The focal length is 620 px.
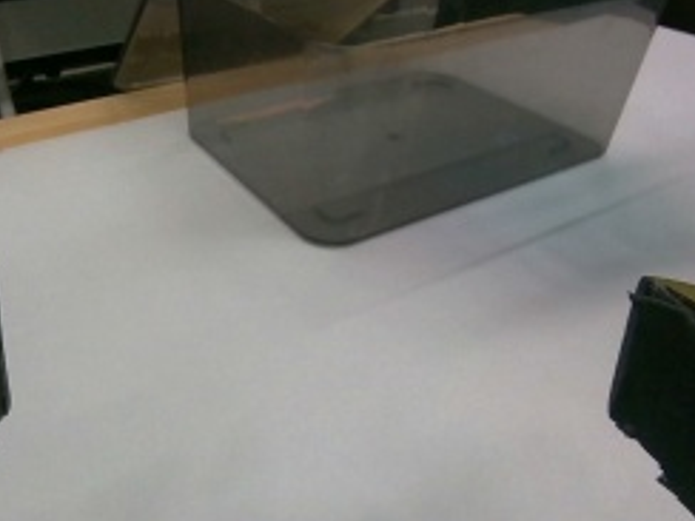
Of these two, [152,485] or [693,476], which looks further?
[152,485]

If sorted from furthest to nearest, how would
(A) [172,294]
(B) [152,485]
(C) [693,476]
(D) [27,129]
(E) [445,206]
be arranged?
(D) [27,129] > (E) [445,206] > (A) [172,294] > (B) [152,485] > (C) [693,476]

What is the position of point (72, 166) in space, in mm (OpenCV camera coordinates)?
(-162, -56, 346)

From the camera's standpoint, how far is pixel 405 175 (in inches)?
11.90

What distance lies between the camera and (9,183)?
326 millimetres

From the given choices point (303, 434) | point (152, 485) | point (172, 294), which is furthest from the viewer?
point (172, 294)

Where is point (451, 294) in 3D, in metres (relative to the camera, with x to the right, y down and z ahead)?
(0.045, 0.015, 0.286)

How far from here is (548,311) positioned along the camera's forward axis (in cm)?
28.3

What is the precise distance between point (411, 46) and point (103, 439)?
0.194 meters

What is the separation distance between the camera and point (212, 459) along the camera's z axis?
20.2 cm

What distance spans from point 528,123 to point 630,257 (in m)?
0.084

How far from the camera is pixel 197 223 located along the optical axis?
1.021 ft

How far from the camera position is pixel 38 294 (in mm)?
256

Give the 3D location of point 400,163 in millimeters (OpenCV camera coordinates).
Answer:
(23, -45, 296)

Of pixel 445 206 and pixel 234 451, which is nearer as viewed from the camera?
pixel 234 451

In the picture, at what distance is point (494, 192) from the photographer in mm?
355

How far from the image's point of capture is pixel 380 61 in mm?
254

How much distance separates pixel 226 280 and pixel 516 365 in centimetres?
12.7

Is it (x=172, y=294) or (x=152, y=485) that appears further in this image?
(x=172, y=294)

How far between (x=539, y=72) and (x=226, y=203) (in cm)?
16.9

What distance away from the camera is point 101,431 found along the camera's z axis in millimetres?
204

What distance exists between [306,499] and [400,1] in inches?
15.00

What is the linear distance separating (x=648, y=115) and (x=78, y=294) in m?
0.401
